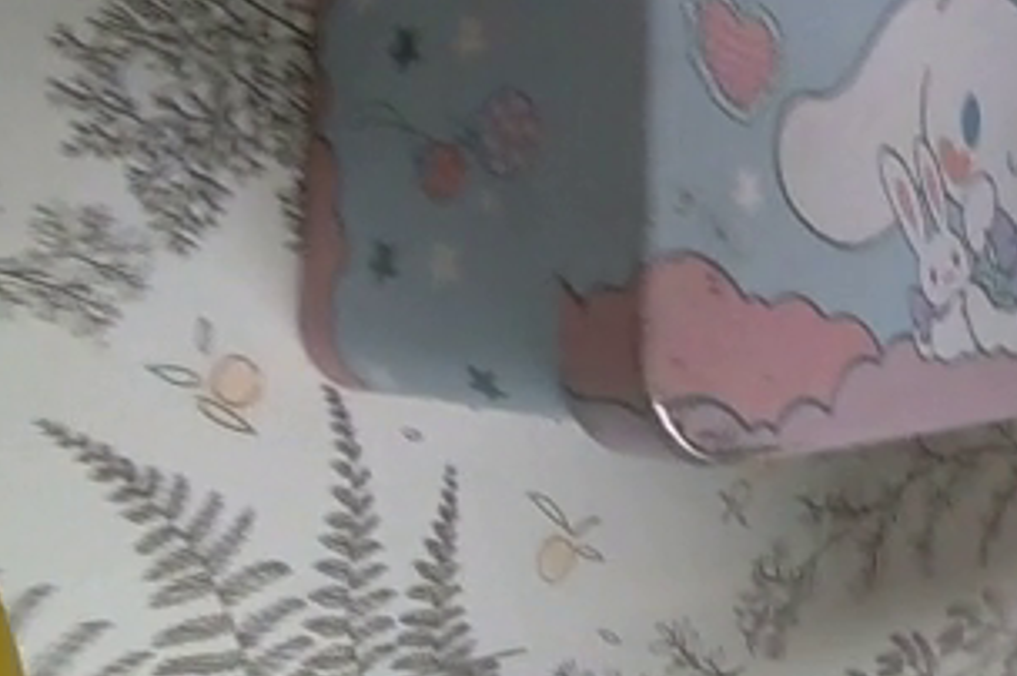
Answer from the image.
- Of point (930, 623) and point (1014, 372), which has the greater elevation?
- Point (1014, 372).
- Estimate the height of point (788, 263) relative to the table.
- 75 millimeters.
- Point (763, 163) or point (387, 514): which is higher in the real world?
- Point (763, 163).
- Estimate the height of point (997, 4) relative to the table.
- 75 millimeters.
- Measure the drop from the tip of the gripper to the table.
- 110 millimeters.
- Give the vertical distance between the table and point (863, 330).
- 74 millimeters.
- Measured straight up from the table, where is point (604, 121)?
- 67 millimeters.
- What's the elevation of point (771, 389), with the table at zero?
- 75 millimeters.
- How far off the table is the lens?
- 175 millimeters.
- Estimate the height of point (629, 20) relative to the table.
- 71 millimeters.
